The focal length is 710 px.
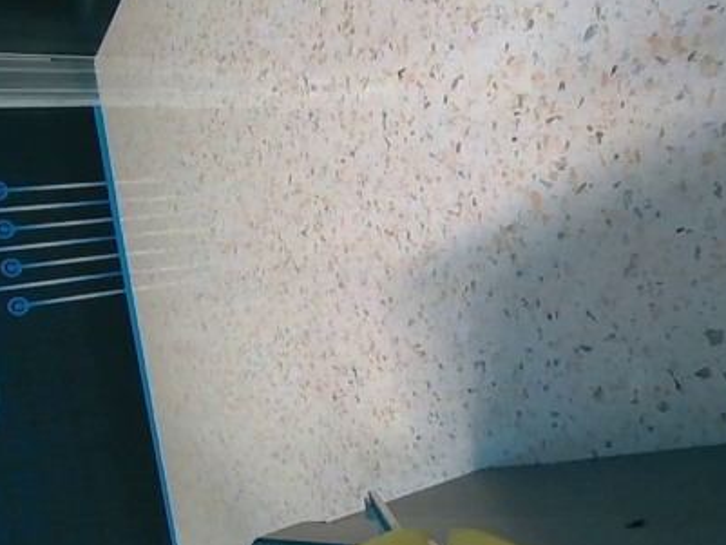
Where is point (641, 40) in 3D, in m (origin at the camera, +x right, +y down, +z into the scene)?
(0.060, -0.050, 0.149)

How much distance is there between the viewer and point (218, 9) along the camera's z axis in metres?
0.373

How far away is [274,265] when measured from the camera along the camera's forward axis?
354mm

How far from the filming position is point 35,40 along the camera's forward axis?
0.666 m

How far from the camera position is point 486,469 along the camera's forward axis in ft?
0.712

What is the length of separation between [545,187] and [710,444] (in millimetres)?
74

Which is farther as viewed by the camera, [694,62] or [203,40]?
[203,40]

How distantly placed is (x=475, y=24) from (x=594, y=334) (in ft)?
0.300

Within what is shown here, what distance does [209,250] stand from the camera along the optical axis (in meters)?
0.445

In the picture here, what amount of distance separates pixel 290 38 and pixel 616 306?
0.640 ft

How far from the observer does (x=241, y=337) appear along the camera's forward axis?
412 mm

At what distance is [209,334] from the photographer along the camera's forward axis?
47.2 centimetres

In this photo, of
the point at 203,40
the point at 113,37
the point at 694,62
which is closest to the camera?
the point at 694,62

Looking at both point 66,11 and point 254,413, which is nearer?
point 254,413

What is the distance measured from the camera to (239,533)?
0.477 meters

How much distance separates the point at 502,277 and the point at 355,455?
0.135 m

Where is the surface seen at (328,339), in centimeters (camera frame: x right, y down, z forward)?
(-1.4, 2.9, 31.0)

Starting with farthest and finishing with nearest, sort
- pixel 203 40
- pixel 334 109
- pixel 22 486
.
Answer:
pixel 22 486 > pixel 203 40 > pixel 334 109

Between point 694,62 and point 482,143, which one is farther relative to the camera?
point 482,143

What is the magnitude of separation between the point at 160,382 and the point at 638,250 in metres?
0.535

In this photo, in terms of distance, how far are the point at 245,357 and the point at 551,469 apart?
0.260 meters

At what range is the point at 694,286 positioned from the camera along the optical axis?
14.4 cm

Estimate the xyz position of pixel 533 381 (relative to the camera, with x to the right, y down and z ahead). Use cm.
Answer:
(4.8, 3.0, 19.4)
